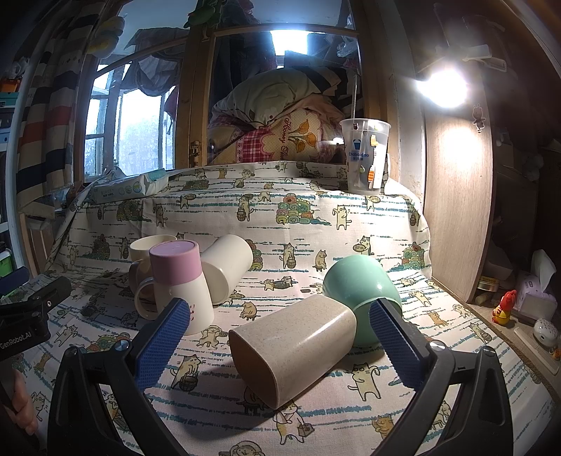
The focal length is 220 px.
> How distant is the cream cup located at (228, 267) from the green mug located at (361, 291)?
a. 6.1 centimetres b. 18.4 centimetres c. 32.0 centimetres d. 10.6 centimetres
b. 18.4 centimetres
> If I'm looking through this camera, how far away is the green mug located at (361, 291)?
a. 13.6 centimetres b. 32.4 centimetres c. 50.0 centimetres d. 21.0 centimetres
d. 21.0 centimetres
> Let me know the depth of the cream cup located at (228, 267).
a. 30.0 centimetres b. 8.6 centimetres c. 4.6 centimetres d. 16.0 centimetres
a. 30.0 centimetres
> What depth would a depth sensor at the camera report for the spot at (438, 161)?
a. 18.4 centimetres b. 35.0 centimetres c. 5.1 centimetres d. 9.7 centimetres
b. 35.0 centimetres
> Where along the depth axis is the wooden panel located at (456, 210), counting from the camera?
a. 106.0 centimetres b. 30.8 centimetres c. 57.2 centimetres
b. 30.8 centimetres
